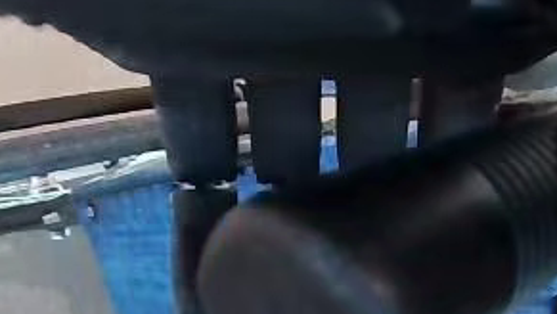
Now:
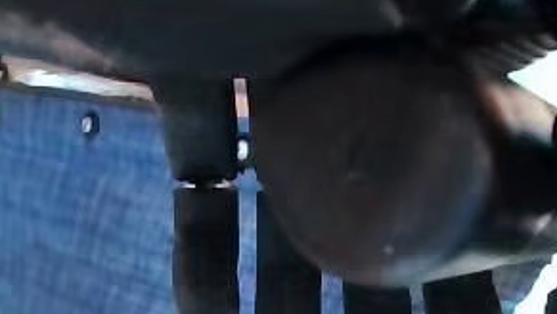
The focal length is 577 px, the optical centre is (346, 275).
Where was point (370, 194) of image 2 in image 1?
moved
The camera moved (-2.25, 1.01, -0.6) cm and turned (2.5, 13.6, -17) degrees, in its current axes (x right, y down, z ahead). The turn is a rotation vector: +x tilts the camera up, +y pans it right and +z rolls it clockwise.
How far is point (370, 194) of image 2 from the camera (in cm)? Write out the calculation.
In image 1: it moved, so can't triangulate
Depth by eye ≈ 7.2 cm
